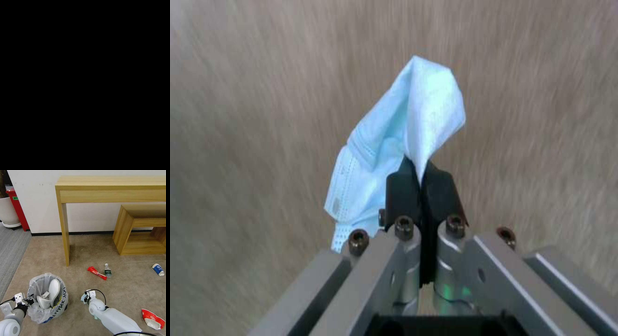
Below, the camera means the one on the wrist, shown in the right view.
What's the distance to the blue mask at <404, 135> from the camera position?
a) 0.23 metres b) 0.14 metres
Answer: b
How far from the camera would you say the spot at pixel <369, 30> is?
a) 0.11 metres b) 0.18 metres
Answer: b
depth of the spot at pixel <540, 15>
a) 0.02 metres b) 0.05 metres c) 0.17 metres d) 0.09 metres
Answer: c
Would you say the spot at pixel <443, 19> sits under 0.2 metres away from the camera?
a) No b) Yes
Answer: b
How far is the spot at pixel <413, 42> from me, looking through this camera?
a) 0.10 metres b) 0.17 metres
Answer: b
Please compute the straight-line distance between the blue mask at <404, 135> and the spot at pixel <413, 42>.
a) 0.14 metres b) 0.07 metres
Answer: b
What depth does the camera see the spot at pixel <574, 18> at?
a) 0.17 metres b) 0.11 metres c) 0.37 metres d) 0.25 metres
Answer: a
